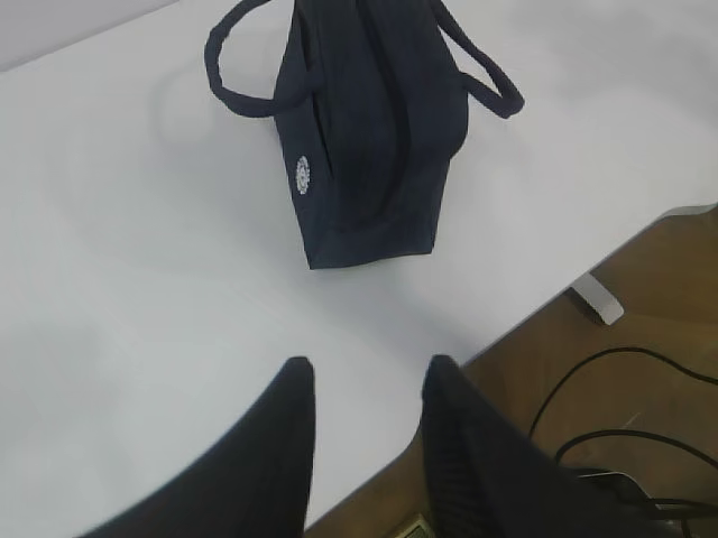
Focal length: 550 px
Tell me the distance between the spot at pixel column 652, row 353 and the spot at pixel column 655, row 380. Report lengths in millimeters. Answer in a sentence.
distance from the spot at pixel column 652, row 353 to the spot at pixel column 655, row 380 is roughly 55 millimeters

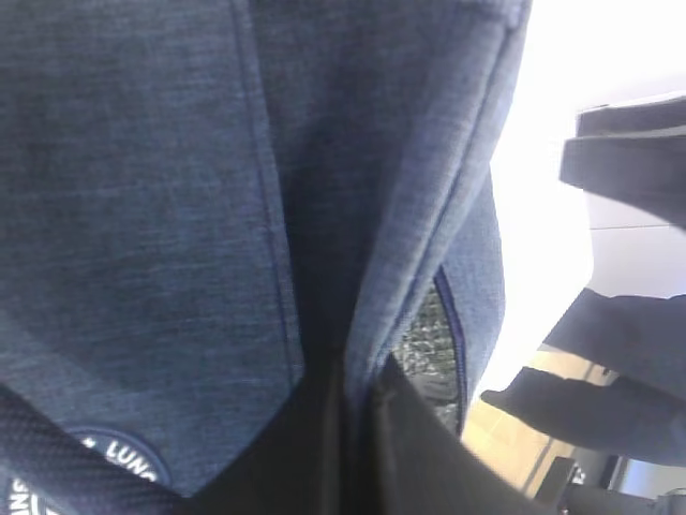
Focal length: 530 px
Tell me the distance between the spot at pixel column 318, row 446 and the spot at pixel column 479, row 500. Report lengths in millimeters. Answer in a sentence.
distance from the spot at pixel column 318, row 446 to the spot at pixel column 479, row 500 is roughly 24 millimeters

